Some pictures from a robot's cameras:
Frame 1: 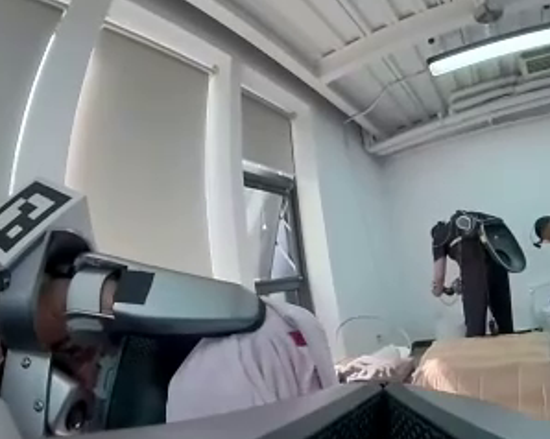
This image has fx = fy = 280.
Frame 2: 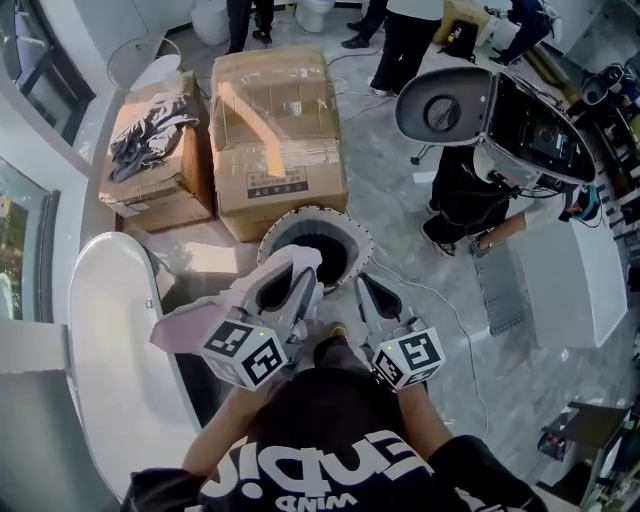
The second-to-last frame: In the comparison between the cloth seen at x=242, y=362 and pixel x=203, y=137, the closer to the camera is the cloth seen at x=242, y=362.
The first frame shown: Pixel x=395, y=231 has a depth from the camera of 3.0 m.
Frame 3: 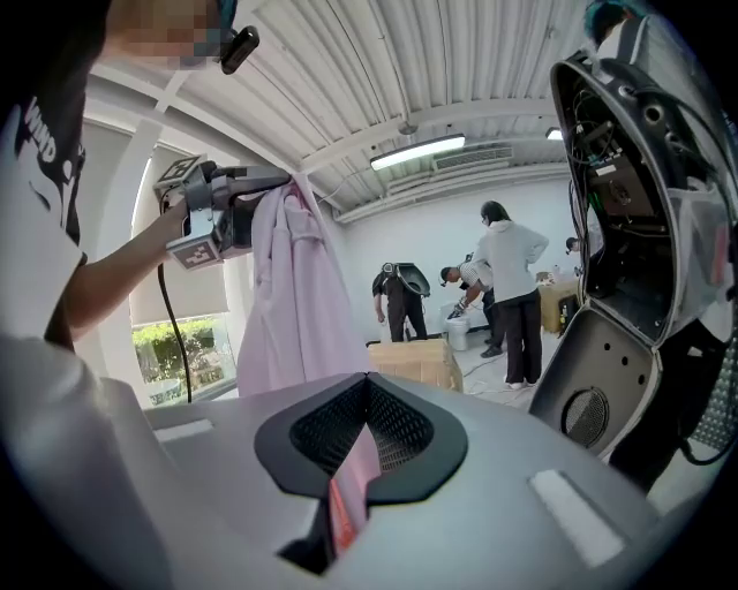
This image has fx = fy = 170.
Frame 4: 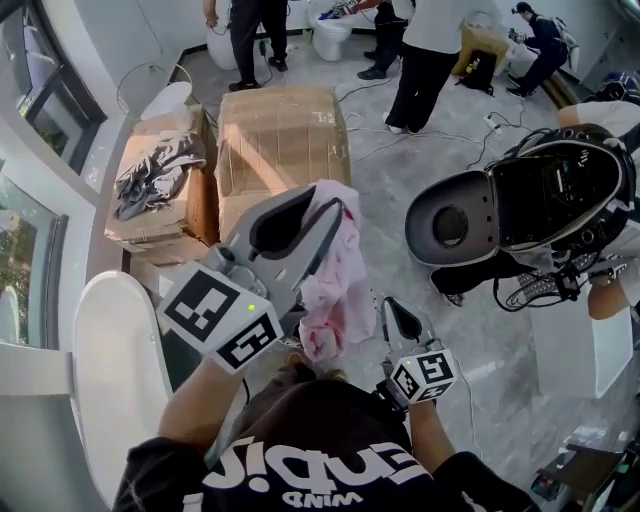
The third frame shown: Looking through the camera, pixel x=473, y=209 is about 2.5 m away.
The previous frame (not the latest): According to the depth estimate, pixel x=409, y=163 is 2.2 m from the camera.
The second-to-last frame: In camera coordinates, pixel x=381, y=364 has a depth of 0.9 m.
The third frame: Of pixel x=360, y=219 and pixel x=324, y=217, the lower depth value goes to pixel x=324, y=217.
